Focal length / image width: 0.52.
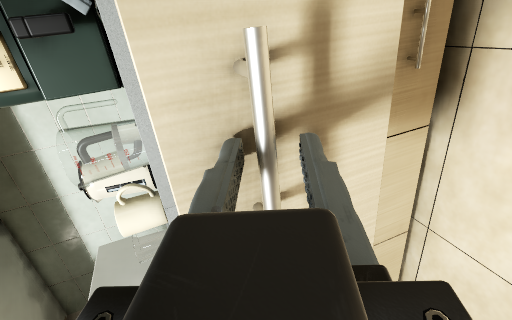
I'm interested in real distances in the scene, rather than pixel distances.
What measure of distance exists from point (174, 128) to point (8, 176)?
3.756 ft

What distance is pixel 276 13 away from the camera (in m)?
0.151

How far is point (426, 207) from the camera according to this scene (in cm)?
94.9

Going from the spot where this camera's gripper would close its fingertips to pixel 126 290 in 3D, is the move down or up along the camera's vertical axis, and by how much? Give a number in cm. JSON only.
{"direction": "down", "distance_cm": 3.8}

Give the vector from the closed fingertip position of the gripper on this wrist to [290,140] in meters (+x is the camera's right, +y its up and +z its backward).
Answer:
(0.015, 0.006, -0.021)

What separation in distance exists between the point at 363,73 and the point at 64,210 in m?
1.234

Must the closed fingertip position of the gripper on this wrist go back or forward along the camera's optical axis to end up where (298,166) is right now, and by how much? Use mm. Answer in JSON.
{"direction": "forward", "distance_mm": 32}

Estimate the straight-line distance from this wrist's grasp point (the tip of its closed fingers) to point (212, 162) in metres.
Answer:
0.039

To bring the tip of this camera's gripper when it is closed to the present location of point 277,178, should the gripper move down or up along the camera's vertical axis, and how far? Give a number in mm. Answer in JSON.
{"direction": "down", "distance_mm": 18}

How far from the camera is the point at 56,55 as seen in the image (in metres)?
0.516

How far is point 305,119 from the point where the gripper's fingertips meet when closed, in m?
0.037

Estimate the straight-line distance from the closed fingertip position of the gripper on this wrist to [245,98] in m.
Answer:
0.034

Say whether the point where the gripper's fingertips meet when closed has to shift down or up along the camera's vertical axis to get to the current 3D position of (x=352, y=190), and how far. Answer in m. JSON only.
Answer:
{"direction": "down", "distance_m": 0.034}

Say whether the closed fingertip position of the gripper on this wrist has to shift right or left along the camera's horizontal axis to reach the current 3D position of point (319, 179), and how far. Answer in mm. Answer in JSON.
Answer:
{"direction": "right", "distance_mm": 17}

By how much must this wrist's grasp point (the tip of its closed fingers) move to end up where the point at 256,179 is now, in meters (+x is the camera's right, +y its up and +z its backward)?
(-0.009, -0.021, -0.023)

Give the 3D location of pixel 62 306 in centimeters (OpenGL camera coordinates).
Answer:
(-87.8, -66.5, -123.1)

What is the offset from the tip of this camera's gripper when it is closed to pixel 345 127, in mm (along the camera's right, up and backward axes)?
(57, 17, -34)

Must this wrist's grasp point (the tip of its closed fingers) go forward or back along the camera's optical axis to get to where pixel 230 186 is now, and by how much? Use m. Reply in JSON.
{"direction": "back", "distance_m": 0.045}

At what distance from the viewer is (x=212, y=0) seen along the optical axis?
13.7 centimetres

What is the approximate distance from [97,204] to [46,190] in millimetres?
178
